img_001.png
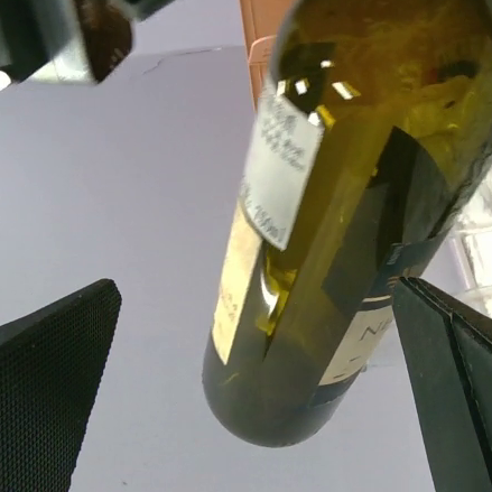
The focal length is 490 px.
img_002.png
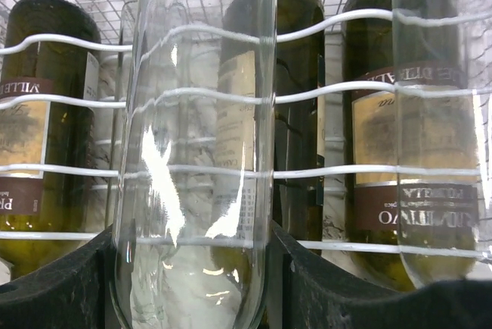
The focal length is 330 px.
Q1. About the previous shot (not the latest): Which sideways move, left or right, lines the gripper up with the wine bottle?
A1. right

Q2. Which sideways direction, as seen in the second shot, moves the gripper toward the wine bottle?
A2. right

